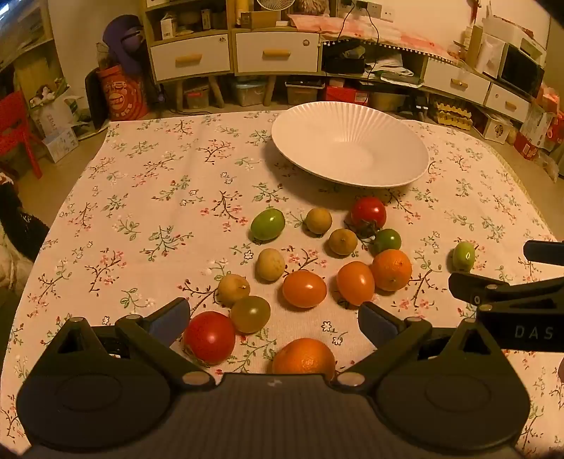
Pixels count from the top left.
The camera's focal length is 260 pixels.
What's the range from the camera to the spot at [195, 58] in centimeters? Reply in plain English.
The spot at [195, 58] sits about 93.5 cm away.

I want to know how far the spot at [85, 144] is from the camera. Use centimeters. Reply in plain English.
It's roughly 108.2 cm from the lens.

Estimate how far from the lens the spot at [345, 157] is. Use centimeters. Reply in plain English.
Close to 34.0 cm.

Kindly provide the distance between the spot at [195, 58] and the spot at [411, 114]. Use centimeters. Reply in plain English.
Around 113.9 cm, point to point.

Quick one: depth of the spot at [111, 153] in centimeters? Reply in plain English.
Roughly 37.2 cm from the viewpoint.

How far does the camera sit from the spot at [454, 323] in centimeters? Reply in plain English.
19.3 cm from the camera.

